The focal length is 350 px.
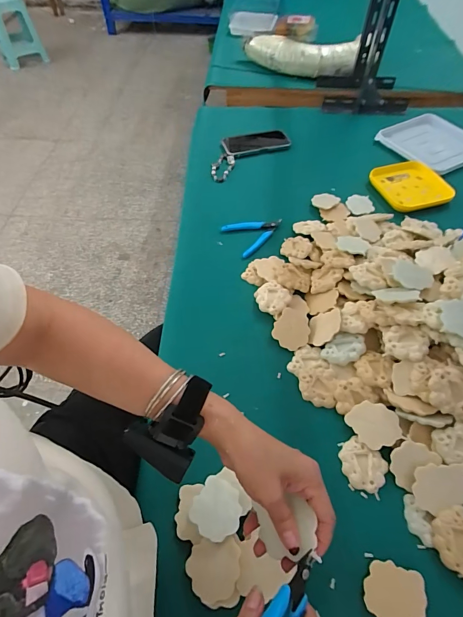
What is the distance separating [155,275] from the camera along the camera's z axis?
159.9 centimetres

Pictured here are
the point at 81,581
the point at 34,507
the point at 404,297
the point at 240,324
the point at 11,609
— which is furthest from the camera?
the point at 240,324

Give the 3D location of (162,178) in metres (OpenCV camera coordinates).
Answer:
(-0.393, -0.739, 1.991)

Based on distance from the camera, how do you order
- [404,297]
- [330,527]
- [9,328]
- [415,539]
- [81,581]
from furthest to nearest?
1. [404,297]
2. [415,539]
3. [330,527]
4. [9,328]
5. [81,581]

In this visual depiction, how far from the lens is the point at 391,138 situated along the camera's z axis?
2.976ft

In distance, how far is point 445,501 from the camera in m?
0.408

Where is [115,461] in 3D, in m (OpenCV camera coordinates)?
(-0.153, 0.202, 0.451)

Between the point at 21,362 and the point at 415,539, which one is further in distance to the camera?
the point at 415,539

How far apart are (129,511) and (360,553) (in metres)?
0.268

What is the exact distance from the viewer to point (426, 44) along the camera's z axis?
4.232 feet

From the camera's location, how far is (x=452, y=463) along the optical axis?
41.8 cm

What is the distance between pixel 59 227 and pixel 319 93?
1.364 metres

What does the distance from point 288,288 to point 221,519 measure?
36.2 cm

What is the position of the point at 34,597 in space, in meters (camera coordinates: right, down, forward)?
(-0.094, 0.137, 0.160)

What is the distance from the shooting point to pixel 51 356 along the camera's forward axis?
0.306m

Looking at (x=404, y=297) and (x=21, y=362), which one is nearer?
(x=21, y=362)

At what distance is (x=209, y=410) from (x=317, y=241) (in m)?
0.457

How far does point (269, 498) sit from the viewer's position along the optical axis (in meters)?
0.285

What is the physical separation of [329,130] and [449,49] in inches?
29.43

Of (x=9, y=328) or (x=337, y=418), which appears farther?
(x=337, y=418)

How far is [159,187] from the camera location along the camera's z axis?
1948mm

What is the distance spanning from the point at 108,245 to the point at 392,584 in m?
1.656

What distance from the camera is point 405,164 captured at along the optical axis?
0.823 metres
